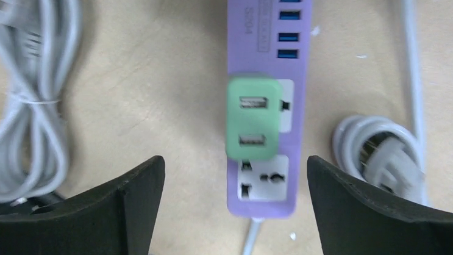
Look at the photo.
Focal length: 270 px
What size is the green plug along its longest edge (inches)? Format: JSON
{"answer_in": 1.6}

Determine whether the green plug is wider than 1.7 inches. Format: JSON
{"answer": false}

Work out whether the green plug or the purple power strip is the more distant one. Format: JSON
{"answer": "purple power strip"}

